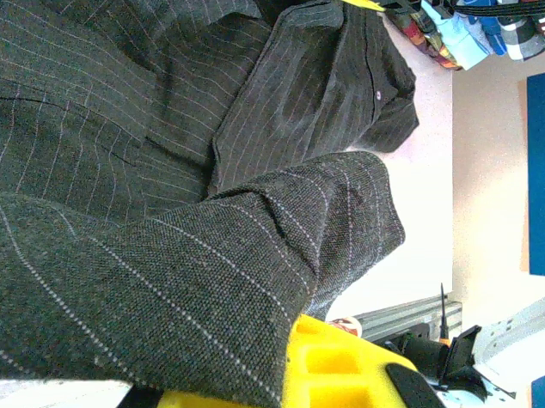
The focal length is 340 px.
How much further from the lens than the point at (33, 286) is the point at (493, 398) (meters)? Digits only.
0.34
How far does the point at (330, 338) sit from the point at (33, 286) (meters)? Digits only.
0.06
Need depth of the point at (330, 338) from the camera. Measure in meters. Digits only.
0.07
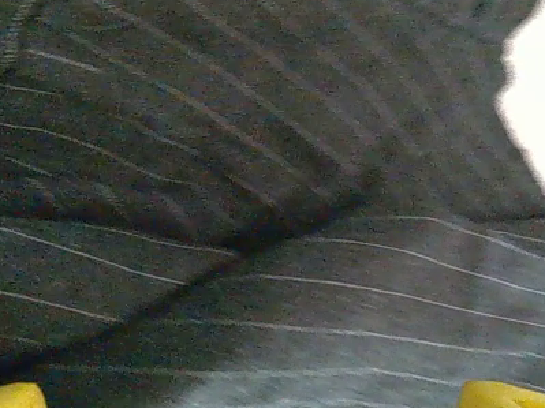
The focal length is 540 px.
How much further from the lens than the point at (170, 4) is the point at (462, 296) (meters)? Digits only.
0.04
How far does the point at (29, 163) sit from the point at (305, 216) (meters)? Digits only.
0.08
Need depth of the point at (327, 145) from the camera. Measure in meters. Digits only.
0.17
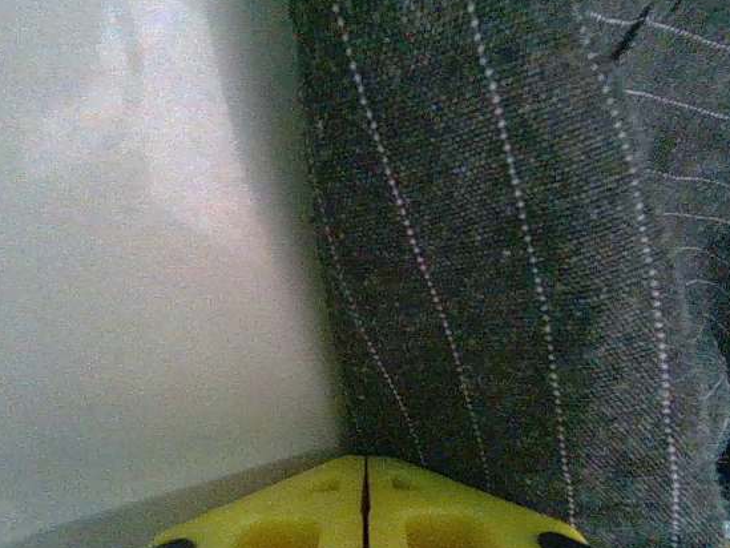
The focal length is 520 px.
How far does the point at (456, 423) sit from the point at (569, 309) (meters)? Digits only.
0.02
Need depth of the point at (456, 423) from the camera. Measure in meters. Digits only.
0.07
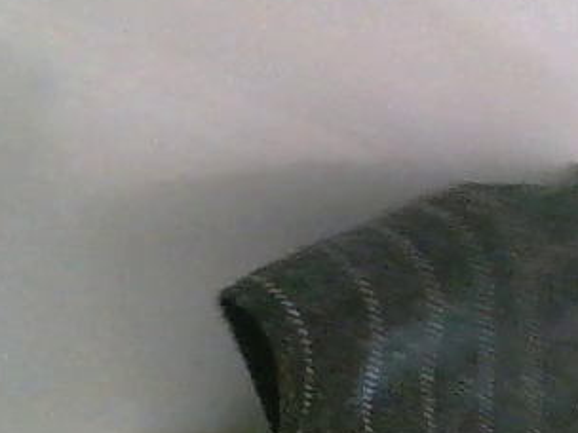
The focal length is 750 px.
How far does the point at (44, 10) sit from the point at (537, 285) (meters)? Digits only.
0.09
Need depth of the point at (84, 390) from the camera. Measure in meters. Digits only.
0.13
